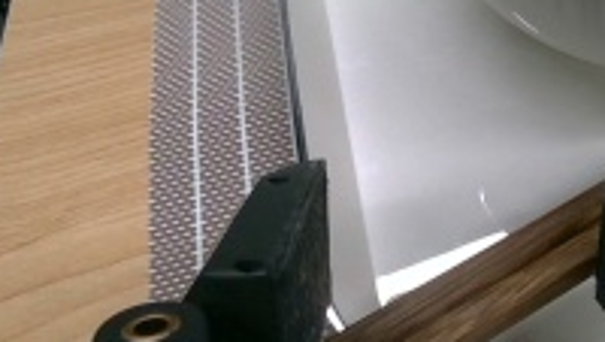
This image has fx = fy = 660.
How much distance lies between the white tray located at (443,119) and the spot at pixel (204,89), point to point? Tell me briefly. -> Roughly 0.068m.
Give an estimate of the distance between the spot at pixel (319,98) and the spot at pixel (524,59). Answer in a sentence. -> I get 0.052m.
Distance from camera: which is greater, the spot at pixel (319,98) or the spot at pixel (1,68)? Answer in a sentence. -> The spot at pixel (1,68) lies farther out.
How far back from the lens is the white tray located at (443,119)? Tell me briefly. -> About 0.154m from the camera.
